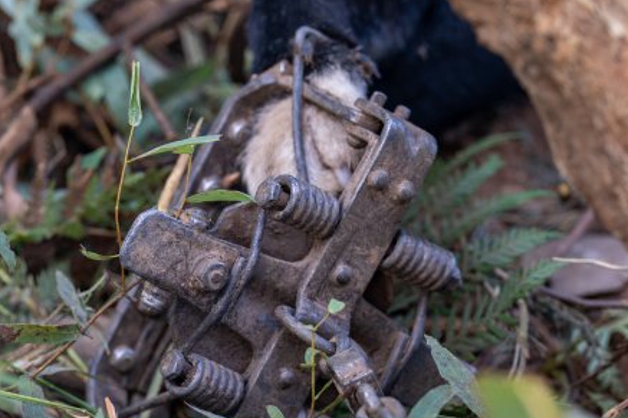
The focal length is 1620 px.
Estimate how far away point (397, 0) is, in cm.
86.7
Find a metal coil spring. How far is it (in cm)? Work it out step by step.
Position in the image: (203, 382)
Edge pixels: (163, 364), (242, 398)
Size in the image = √((242 − 163)² + (398 − 364)²) = 86 px
True size ≈ 3.5 cm
Distance from the camera = focal length × true size ÷ size in the image = 1620 × 3.5 ÷ 86 = 65.9 cm
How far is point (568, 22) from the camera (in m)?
0.644
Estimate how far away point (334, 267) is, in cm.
67.9
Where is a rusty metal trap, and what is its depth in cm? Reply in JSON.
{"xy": [282, 288], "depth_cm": 68.1}
